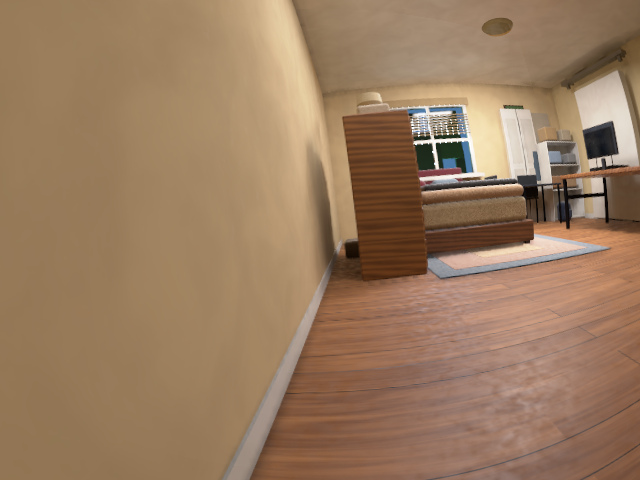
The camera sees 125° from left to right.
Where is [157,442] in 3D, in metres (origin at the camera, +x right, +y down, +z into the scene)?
(-0.227, 0.283, 0.299)

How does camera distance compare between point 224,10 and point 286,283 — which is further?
point 286,283

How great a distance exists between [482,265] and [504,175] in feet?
11.58

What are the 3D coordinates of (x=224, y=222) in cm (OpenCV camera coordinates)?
(-21.8, -4.0, 64.7)

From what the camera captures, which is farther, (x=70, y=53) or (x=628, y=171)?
(x=628, y=171)

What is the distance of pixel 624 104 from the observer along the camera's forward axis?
2.25 metres

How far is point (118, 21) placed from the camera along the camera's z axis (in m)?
0.28

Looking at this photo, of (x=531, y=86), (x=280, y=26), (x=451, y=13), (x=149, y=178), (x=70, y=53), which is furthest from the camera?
(x=531, y=86)

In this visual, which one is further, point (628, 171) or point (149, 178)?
point (628, 171)

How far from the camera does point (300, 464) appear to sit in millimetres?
551

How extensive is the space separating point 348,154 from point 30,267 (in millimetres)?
2144

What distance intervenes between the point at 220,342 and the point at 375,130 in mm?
1976

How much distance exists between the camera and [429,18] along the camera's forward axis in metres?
2.56

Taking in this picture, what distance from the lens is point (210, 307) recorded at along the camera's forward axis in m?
0.54

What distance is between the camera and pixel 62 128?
21.9 centimetres

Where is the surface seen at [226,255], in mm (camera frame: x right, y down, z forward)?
(-210, 35, 639)

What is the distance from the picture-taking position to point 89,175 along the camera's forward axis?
0.27m

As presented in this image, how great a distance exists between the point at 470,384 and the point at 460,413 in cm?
14.6

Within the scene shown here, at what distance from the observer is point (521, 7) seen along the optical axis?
202.0cm

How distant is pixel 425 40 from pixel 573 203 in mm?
4260

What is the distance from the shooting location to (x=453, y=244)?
2690 millimetres

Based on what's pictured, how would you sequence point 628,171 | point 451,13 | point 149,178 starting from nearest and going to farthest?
point 149,178 < point 628,171 < point 451,13

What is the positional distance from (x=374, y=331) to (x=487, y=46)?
4188 millimetres
